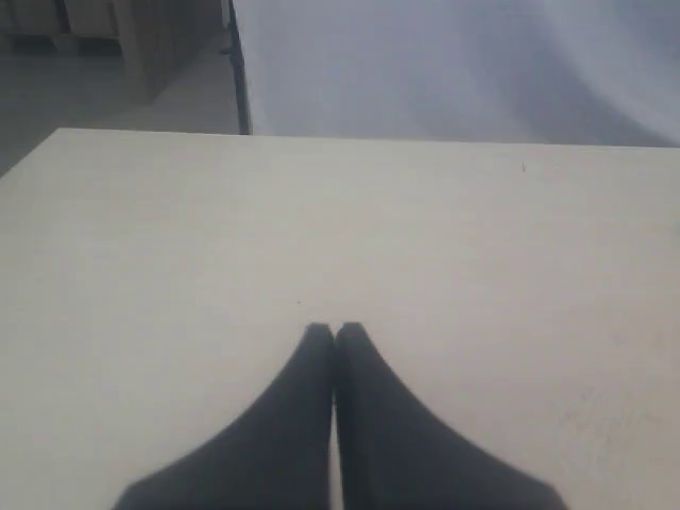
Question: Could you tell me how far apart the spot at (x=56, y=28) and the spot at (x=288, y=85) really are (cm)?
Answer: 266.1

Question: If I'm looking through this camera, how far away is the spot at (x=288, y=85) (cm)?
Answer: 93.4

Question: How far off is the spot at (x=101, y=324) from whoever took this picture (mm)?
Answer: 381

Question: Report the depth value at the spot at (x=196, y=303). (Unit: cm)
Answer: 40.2

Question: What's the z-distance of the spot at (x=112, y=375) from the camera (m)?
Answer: 0.343

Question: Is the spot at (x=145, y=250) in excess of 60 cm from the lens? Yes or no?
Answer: No

